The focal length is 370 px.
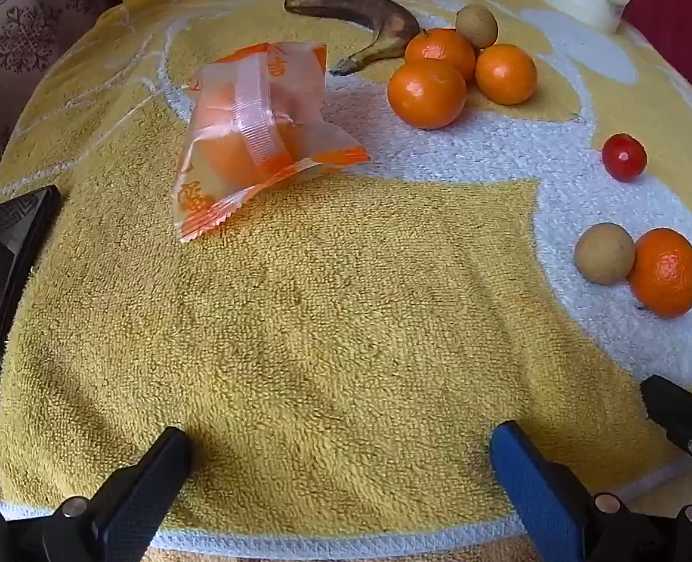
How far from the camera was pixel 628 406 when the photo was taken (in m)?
0.10

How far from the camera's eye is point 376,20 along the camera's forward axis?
0.21 meters

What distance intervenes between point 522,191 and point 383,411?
0.12 m

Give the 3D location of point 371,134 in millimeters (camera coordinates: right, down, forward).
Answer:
(12, -72, 171)

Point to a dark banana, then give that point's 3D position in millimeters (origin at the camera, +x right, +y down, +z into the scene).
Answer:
[360,18], at (12, -200, 227)

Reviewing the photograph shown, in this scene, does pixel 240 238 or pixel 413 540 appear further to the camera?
pixel 240 238

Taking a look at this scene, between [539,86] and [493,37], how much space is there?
2.27 inches

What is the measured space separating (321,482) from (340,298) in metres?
0.06

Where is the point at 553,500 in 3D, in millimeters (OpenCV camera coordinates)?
(48, 48, 63)

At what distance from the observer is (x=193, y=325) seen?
0.12 metres

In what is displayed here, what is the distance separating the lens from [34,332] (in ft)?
0.37

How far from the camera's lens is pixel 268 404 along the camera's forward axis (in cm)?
10.7

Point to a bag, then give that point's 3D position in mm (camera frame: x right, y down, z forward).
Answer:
(257, 131), at (-31, -53, 120)

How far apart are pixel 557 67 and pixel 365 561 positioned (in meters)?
0.34

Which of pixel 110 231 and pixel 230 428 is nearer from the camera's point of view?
pixel 230 428

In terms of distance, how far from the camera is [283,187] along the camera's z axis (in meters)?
0.15

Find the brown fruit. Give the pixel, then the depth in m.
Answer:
(604,254), 0.122 m

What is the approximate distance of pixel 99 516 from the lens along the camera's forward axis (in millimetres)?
54

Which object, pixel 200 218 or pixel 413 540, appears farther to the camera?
pixel 200 218

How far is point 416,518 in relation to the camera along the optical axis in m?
0.09
